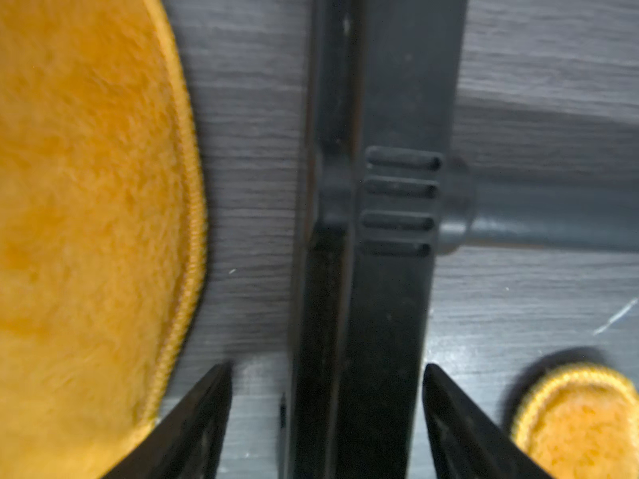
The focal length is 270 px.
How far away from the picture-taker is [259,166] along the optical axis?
0.281 ft

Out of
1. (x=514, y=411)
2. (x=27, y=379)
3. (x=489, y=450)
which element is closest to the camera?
(x=489, y=450)

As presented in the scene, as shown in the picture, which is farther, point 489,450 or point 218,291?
point 218,291

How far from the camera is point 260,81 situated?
0.08 m

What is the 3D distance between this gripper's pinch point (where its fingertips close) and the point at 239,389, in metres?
0.03

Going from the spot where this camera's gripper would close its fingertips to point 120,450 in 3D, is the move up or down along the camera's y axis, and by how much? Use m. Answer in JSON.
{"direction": "down", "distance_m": 0.020}

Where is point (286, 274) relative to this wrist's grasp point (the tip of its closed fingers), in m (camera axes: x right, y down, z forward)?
(-0.012, -0.036, -0.003)

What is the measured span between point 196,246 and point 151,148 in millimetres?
29

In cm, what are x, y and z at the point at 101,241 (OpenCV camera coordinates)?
(-6.5, 0.1, 8.0)

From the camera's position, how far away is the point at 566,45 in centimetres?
8.4

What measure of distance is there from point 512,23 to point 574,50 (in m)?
0.02

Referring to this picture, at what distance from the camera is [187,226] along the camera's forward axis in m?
0.08

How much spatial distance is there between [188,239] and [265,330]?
0.04 m

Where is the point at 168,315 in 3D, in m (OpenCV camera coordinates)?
(-0.048, 0.023, 0.087)

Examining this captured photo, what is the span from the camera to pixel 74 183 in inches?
3.01

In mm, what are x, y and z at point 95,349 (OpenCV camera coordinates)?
(-71, 33, 86)

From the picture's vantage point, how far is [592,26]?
8.4cm

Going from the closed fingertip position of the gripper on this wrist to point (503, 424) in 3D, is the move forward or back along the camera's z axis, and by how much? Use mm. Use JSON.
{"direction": "forward", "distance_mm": 18}

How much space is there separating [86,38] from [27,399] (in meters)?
0.10

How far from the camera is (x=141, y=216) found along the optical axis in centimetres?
8.0

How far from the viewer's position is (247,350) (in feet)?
0.32

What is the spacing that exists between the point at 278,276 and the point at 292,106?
52mm

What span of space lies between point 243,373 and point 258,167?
69mm

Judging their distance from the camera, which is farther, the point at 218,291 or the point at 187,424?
the point at 218,291

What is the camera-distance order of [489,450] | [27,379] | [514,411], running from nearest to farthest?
[489,450], [27,379], [514,411]

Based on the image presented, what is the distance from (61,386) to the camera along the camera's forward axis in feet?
0.28
